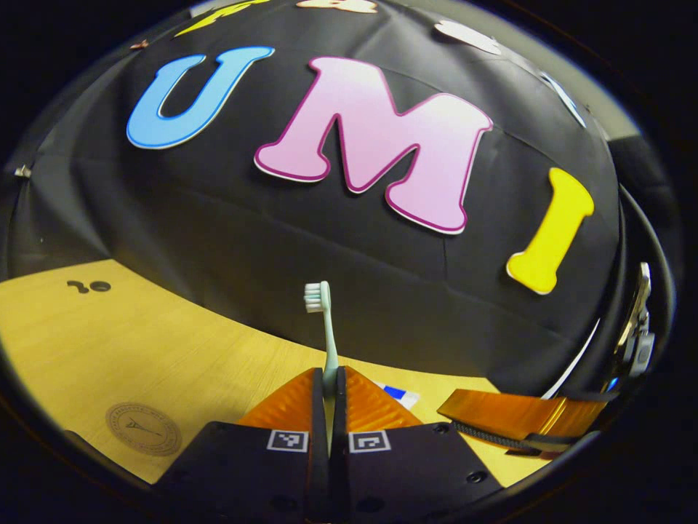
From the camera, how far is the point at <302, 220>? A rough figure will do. 14 inches
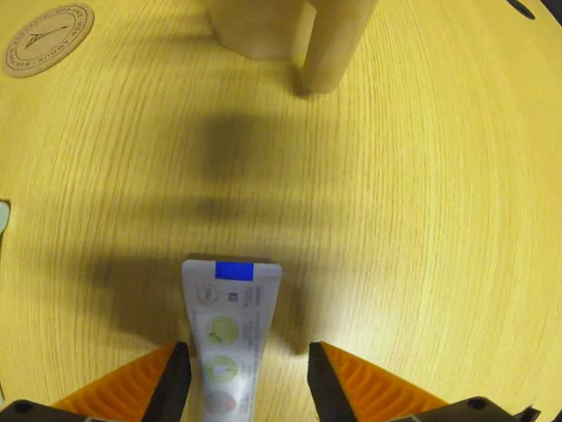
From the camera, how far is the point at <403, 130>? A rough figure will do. 7 inches
